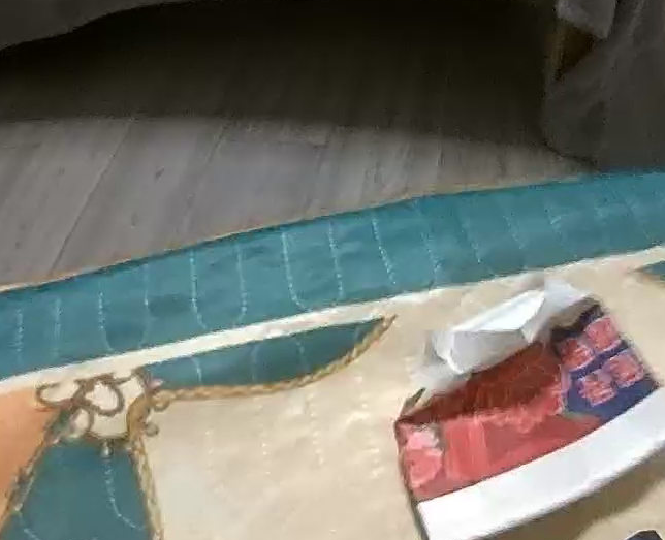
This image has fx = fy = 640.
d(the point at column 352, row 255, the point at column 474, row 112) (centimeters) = 48
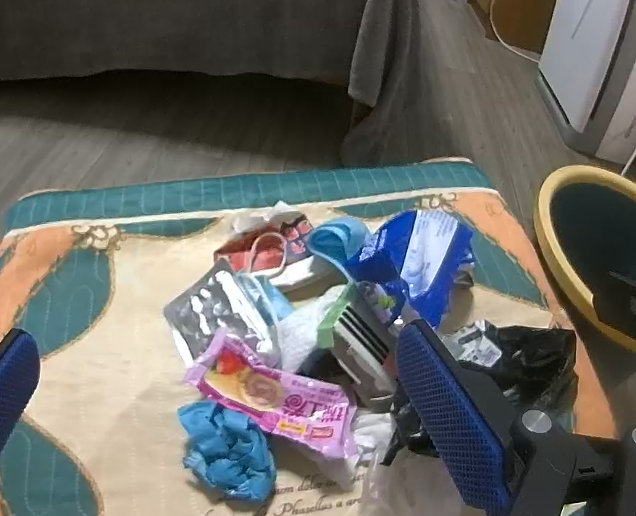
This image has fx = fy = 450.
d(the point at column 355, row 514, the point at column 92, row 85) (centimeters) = 105
